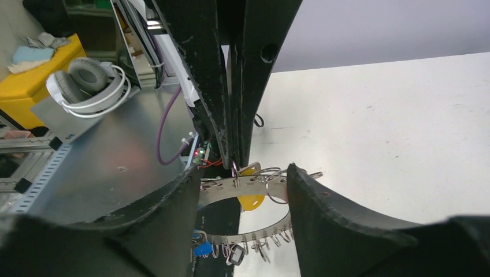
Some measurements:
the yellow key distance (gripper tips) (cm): 3.3
